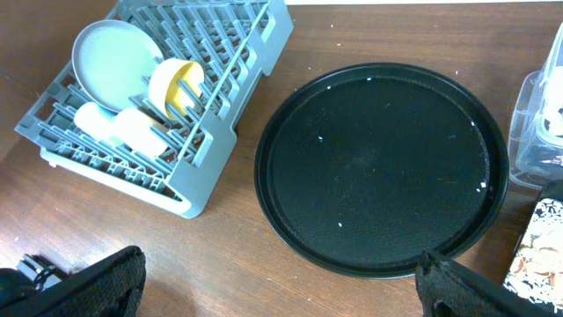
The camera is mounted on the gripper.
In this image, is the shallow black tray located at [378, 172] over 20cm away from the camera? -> Yes
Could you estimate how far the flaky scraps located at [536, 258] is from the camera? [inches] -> Looks like 12.8in.
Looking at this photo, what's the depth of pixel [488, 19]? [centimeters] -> Maybe 50.7cm.
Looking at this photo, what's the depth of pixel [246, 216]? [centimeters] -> 47.2cm, roughly.
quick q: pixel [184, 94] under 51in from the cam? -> Yes
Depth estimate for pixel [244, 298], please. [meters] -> The camera is 0.413m from pixel [244, 298].
